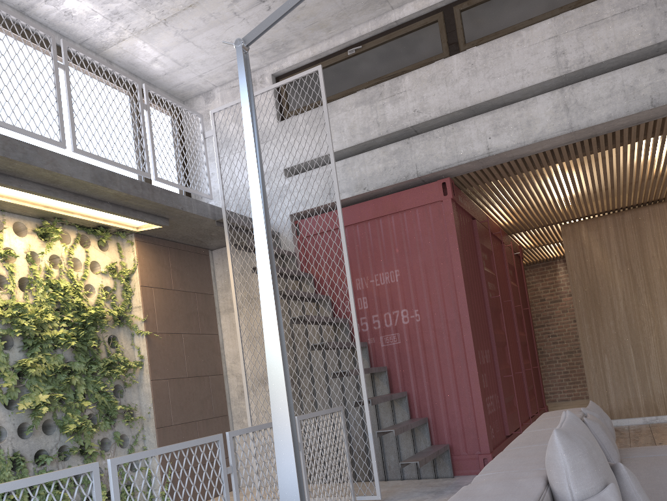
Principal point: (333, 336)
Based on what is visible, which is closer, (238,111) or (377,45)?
(377,45)

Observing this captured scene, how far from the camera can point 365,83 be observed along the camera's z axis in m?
6.40

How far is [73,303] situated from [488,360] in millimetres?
4429

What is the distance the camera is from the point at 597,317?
28.9ft

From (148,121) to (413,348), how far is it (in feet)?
11.4

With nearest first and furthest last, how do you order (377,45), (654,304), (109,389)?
(109,389) < (377,45) < (654,304)

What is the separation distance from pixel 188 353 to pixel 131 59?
3.37 meters

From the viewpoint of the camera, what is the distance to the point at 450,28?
599cm

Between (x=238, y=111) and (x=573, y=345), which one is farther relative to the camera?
(x=573, y=345)

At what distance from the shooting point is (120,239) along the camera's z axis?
242 inches

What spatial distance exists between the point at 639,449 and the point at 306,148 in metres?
4.69

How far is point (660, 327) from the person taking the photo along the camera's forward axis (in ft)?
27.6

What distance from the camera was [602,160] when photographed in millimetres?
6309

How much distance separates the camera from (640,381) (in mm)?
8525

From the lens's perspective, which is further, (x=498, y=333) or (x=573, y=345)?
(x=573, y=345)

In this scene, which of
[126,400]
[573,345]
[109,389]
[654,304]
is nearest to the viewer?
[109,389]

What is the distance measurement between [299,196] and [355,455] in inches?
120

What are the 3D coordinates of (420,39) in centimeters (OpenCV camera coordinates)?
(94, -319, 615)

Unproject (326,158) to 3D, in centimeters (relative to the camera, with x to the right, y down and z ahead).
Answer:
(-8, -207, 664)

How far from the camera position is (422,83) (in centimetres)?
603

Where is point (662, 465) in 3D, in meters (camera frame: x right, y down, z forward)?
(1.98, 0.78, 3.45)

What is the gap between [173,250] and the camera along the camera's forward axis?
6596mm

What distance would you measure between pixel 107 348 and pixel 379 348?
2852 millimetres
